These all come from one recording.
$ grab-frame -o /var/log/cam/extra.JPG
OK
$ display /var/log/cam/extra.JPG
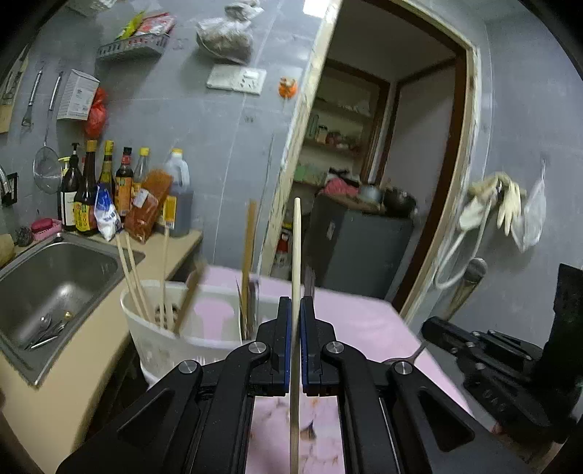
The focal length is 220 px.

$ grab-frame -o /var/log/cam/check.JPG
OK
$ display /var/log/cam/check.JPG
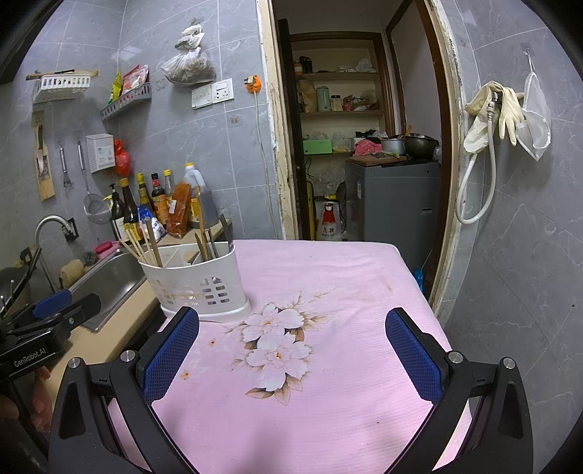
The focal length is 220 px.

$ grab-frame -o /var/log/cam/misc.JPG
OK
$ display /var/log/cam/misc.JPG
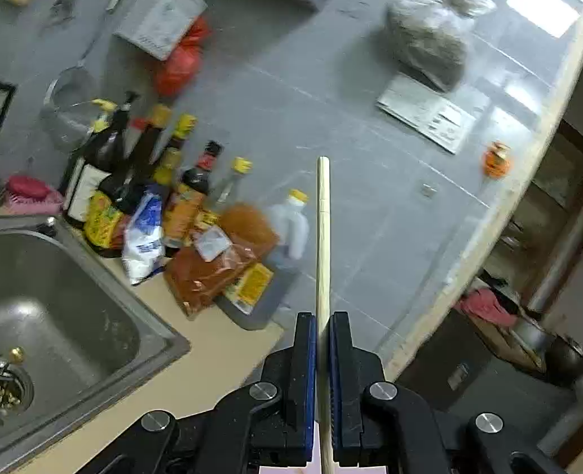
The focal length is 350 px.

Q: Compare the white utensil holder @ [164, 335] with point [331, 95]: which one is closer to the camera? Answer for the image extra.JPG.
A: The nearer one is the white utensil holder @ [164, 335].
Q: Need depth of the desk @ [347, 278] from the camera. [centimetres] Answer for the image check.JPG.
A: I'd say 43.8 cm.
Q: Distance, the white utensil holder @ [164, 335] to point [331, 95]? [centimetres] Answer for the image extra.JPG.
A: About 214.2 cm apart.
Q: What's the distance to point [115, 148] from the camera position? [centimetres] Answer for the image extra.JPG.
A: 52.8 cm from the camera.
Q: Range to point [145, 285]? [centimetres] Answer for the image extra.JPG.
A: I'd say 19.1 cm.
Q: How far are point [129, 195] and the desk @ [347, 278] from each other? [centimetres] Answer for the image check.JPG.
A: Roughly 79.1 cm in a straight line.
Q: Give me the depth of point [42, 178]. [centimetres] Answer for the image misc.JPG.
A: Estimated at 52.4 cm.
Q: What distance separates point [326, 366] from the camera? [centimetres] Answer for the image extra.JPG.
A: Roughly 7.3 cm from the viewpoint.
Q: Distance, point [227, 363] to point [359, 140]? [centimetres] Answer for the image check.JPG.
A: 187.3 cm
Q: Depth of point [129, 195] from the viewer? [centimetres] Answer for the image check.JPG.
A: Point [129, 195] sits about 67.0 cm away.
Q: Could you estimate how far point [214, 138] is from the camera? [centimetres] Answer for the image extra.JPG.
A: Roughly 58.3 cm from the viewpoint.
